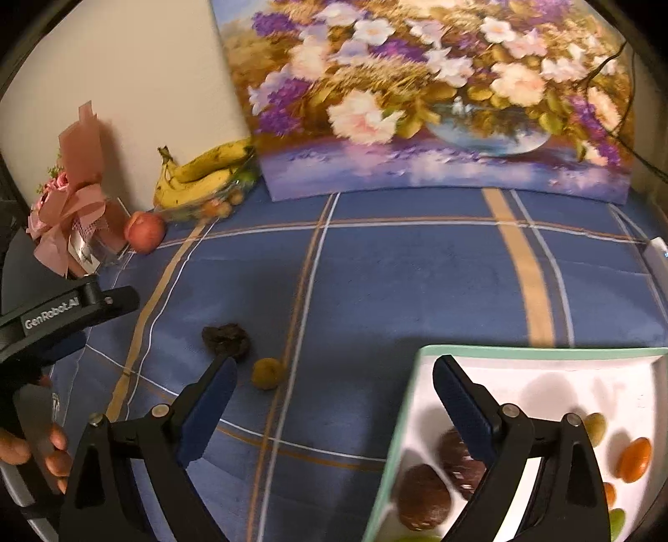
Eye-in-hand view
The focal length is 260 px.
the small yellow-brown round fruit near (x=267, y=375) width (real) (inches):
1
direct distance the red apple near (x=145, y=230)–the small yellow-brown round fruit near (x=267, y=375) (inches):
15
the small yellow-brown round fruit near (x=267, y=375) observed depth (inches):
7
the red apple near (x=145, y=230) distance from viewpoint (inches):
14
